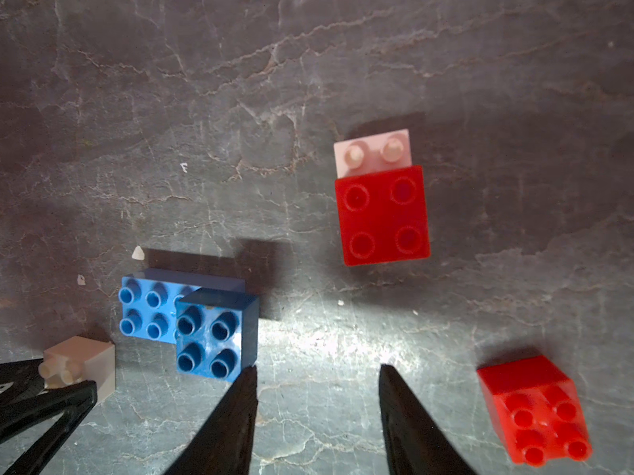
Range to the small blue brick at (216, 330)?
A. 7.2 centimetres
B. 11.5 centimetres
B

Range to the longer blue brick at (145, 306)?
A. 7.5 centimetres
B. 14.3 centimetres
B

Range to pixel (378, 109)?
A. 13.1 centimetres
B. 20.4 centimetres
A

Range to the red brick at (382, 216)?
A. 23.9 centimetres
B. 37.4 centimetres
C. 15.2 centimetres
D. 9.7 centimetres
D

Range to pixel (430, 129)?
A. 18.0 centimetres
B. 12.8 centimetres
B

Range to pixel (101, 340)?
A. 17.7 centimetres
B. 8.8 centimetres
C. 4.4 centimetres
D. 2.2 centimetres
A

